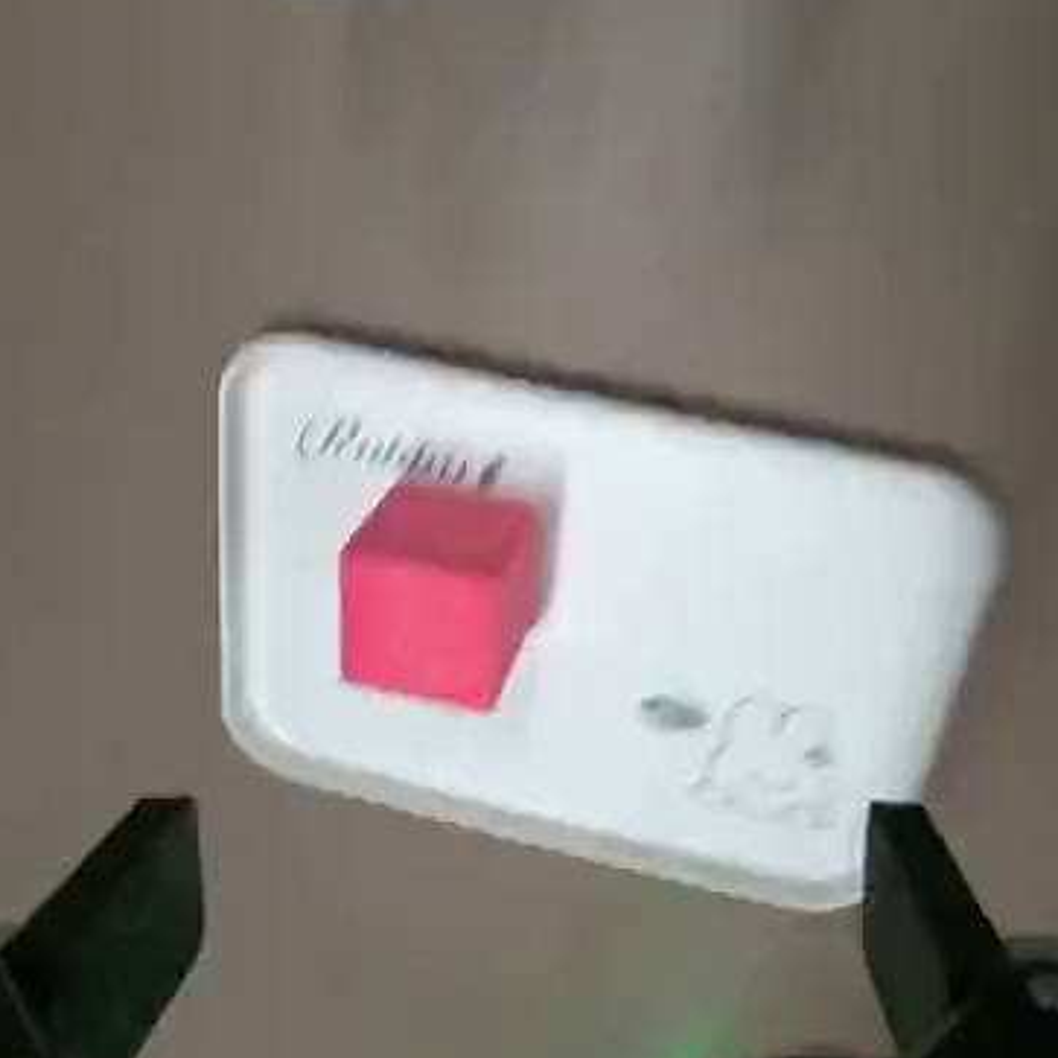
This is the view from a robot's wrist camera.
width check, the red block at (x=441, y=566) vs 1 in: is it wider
Yes.

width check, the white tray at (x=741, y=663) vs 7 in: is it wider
Yes.

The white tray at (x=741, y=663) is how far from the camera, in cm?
Around 46.6 cm.

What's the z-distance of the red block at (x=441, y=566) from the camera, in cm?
Around 41.2 cm.

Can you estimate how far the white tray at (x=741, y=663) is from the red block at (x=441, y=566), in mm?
Around 135 mm.

